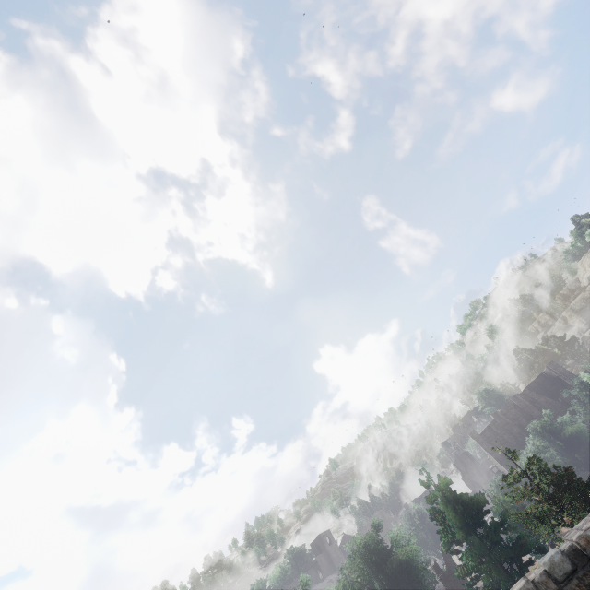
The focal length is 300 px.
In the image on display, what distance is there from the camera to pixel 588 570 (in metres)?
7.60

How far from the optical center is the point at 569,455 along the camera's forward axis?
37.0 m

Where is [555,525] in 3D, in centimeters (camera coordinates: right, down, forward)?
(1243, 1098, 1408)

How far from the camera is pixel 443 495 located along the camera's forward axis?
869 inches

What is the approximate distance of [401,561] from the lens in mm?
32531

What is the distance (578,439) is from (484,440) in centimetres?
1336

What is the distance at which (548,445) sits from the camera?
122 feet

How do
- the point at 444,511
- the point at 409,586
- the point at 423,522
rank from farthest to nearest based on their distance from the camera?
the point at 423,522
the point at 409,586
the point at 444,511

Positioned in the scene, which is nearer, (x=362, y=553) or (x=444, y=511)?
(x=444, y=511)

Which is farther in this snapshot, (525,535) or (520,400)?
(520,400)

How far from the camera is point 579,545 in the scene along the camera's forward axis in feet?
25.3

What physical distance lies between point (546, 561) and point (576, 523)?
6.71 m

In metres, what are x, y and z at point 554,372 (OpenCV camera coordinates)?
(46.38, 13.92, 52.72)

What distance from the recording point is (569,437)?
38.2 m

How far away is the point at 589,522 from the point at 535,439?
142ft

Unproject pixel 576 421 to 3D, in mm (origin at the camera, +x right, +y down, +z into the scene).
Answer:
(36129, 16261, 37844)

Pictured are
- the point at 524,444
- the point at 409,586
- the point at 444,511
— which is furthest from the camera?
the point at 524,444

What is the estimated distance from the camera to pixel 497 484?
3897 cm

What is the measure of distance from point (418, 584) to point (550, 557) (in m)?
33.5

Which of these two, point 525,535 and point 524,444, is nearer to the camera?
point 525,535

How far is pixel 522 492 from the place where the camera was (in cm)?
1384

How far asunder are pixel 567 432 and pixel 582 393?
636 cm

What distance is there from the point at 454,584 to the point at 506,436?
2308 centimetres
